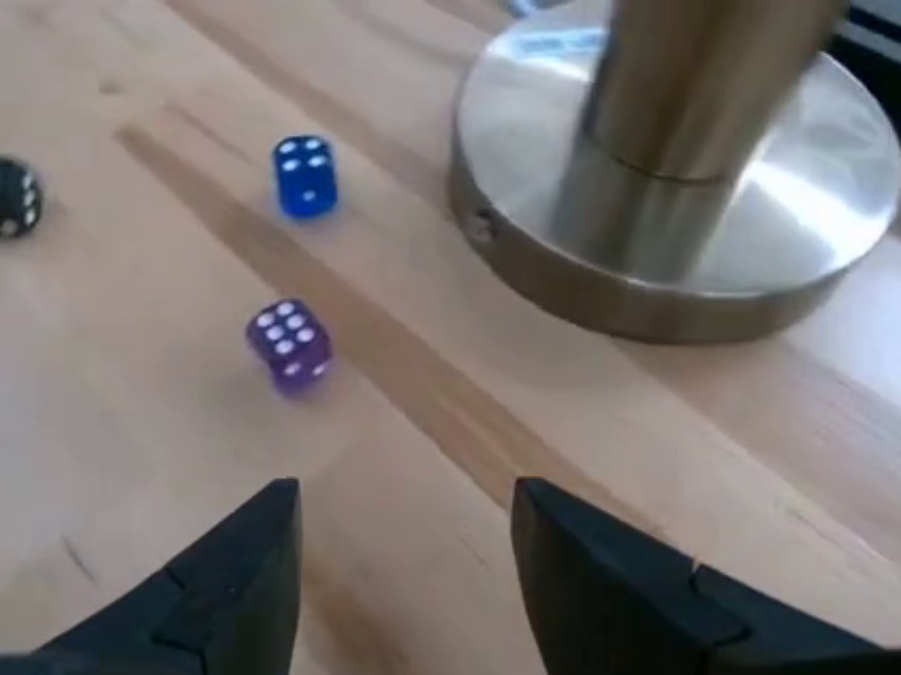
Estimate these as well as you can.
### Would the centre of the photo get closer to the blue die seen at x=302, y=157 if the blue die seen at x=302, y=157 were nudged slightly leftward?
No

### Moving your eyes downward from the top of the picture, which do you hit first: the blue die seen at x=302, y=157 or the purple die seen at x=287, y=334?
The blue die

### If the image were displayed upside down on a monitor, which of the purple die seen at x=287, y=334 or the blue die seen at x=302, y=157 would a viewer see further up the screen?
The purple die

